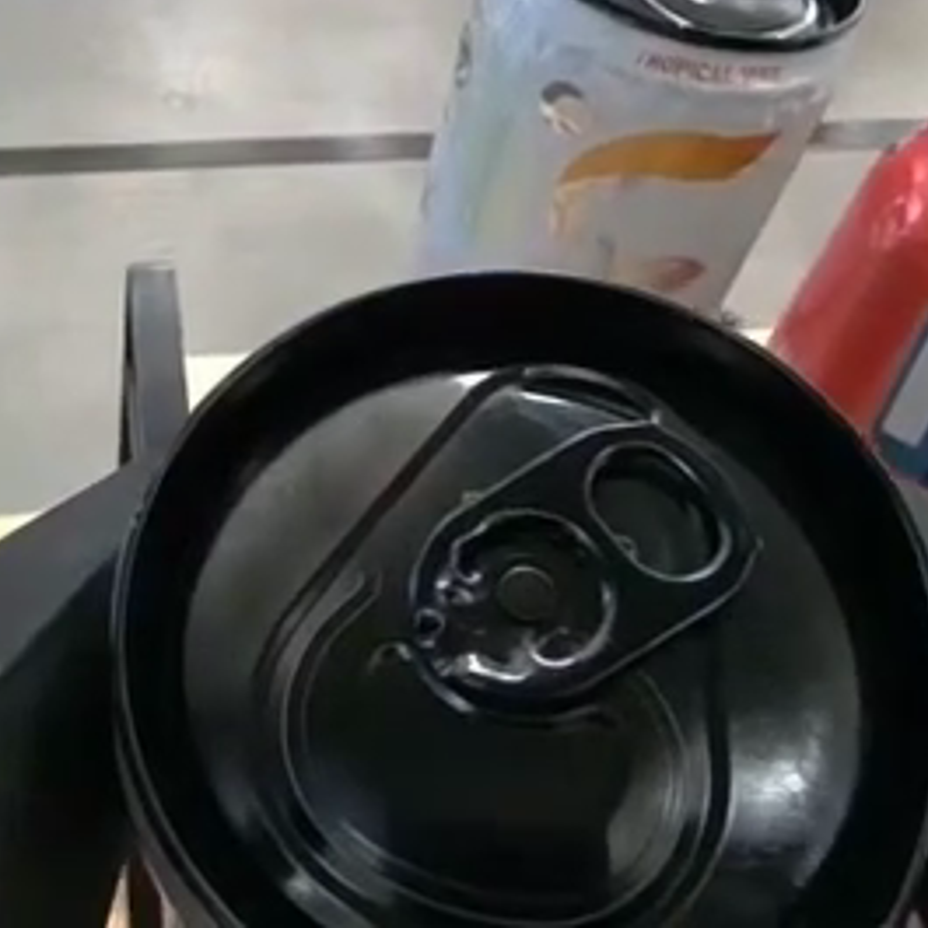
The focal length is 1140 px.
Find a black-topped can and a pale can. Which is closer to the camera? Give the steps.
Black-topped can: pixel (530, 614), depth ~ 7.5 cm
Pale can: pixel (628, 68), depth ~ 15.2 cm
Comparison: 7.5 < 15.2
Closer to the camera: black-topped can
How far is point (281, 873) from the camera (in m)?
0.070
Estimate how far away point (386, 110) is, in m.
2.136
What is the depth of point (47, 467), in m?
1.451
